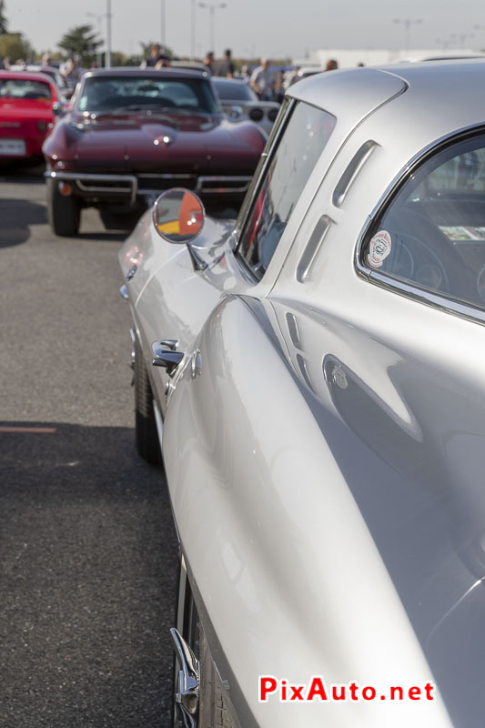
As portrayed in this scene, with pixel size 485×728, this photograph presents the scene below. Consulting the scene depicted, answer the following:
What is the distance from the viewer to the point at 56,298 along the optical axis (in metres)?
7.12

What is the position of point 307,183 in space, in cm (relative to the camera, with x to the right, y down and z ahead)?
(15, -41, 219)

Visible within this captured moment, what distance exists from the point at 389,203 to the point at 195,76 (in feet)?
28.3

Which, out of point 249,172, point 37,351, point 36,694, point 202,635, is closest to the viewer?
point 202,635

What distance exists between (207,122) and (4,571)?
7.07 metres

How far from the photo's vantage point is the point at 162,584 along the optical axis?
2.93 m

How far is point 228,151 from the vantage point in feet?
28.3

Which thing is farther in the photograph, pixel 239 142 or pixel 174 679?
pixel 239 142

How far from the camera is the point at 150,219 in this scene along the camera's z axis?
3.80 meters

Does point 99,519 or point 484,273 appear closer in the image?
point 484,273

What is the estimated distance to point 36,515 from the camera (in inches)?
133

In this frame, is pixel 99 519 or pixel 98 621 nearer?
pixel 98 621

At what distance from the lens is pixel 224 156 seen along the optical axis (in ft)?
28.2

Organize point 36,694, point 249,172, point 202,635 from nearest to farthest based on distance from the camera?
point 202,635
point 36,694
point 249,172

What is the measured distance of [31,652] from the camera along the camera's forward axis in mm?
2551

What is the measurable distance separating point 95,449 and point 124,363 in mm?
1380

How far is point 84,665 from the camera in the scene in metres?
2.50

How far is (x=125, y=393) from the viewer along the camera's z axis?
4.86 metres

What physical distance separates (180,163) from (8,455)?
5.10 meters

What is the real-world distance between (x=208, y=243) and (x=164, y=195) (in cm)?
23

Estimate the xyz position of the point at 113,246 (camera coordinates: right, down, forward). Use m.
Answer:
(-1.23, -1.12, 9.23)

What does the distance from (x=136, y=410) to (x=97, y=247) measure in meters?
5.57

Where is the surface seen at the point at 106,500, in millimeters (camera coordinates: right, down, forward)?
(-498, 499, 3529)
